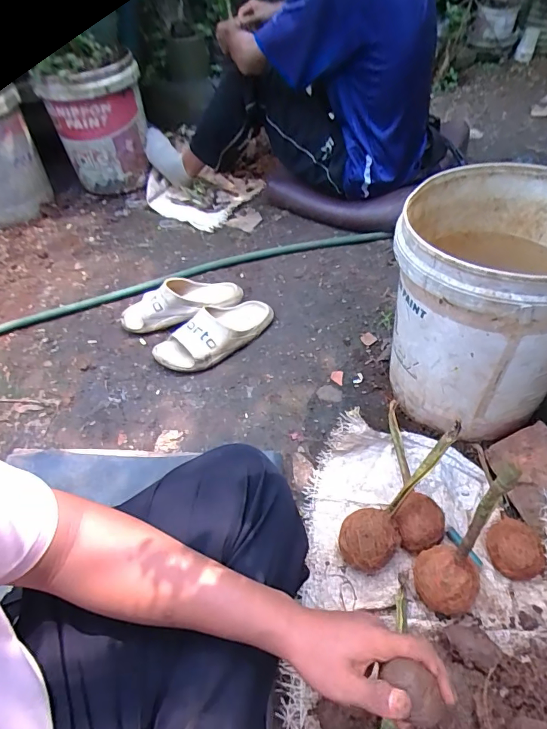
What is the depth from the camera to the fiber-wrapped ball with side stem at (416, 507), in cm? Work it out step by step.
Edges: (392, 399), (427, 547)
Physical size across the line of sight ~ 24.7 cm
Size in pixels = sqrt((427 - 392)**2 + (547 - 399)**2) = 152 px
Focal length ~ 430 px
Depth = focal length * physical size / size in pixels = 430 * 24.7 / 152 = 69.9 cm
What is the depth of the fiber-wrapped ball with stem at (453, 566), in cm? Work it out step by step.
Edges: (507, 466), (453, 616)
Physical size across the line of sight ~ 18.8 cm
Size in pixels = sqrt((507 - 453)**2 + (616 - 466)**2) = 159 px
Depth = focal length * physical size / size in pixels = 430 * 18.8 / 159 = 50.8 cm
